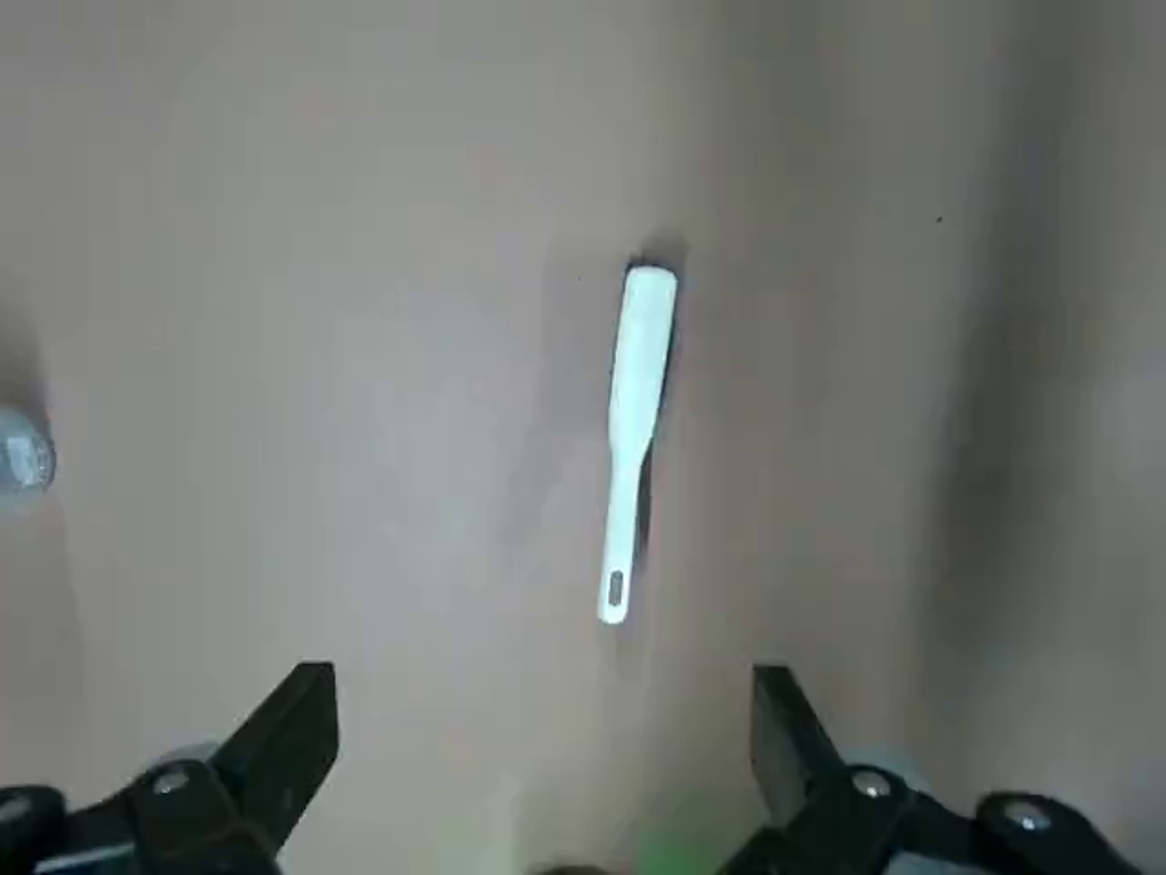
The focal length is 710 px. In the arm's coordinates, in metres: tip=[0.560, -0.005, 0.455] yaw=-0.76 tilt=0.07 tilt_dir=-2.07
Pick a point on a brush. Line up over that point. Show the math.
Brush: pixel (649, 287)
Where the gripper would land: (575, 405)
Offset right in the picture ≈ 0.056 m
Offset up in the picture ≈ 0.095 m
Picture right, in the arm's axes = (cos(yaw), sin(yaw)) = (cos(-0.76), sin(-0.76)) = (0.725, -0.689)
Picture up, in the arm's axes = (-sin(yaw), cos(yaw)) = (0.689, 0.725)
Move = offset right * picture right + offset up * picture up = 0.056 * (0.725, -0.689) + 0.095 * (0.689, 0.725) = (0.106, 0.030) m
Target = tip + move = (0.560, -0.005) + (0.106, 0.030) = (0.666, 0.025) m
Length of the move = sqrt(0.106^2 + 0.030^2) = 0.110 m
Lined up already (within 0.02 m)? 0.110 >= 0.02, so no
